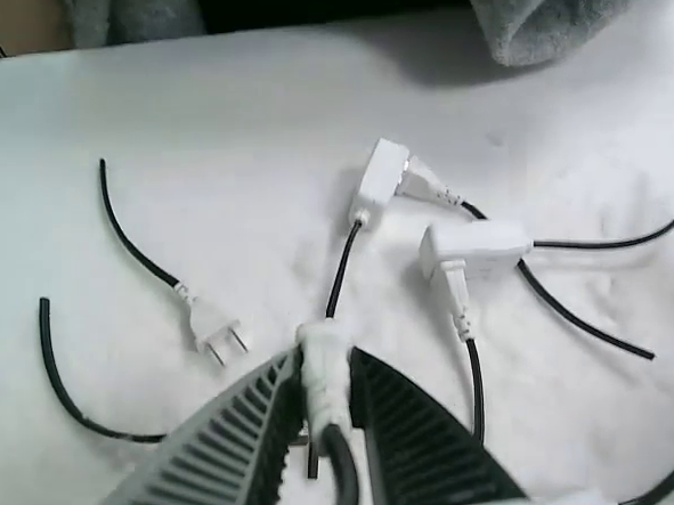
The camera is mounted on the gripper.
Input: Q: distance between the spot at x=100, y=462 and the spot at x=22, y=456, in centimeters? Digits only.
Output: 3.5
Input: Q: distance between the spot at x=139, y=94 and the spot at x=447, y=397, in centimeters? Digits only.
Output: 25.6
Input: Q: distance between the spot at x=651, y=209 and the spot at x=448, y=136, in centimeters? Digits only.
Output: 11.3
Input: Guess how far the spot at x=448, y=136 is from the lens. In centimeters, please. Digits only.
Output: 30.2
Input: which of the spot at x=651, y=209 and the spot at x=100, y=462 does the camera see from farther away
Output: spot at x=651, y=209
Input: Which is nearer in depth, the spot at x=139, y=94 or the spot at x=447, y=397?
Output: spot at x=447, y=397
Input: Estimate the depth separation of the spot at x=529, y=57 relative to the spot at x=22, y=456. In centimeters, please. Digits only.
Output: 10.7
